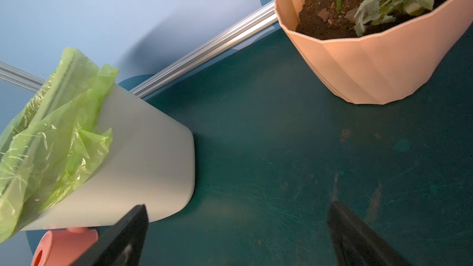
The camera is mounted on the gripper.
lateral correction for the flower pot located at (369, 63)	Right
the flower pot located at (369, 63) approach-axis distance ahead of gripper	4.9 in
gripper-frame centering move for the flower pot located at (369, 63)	Right: 5.6 in and up: 1.5 in
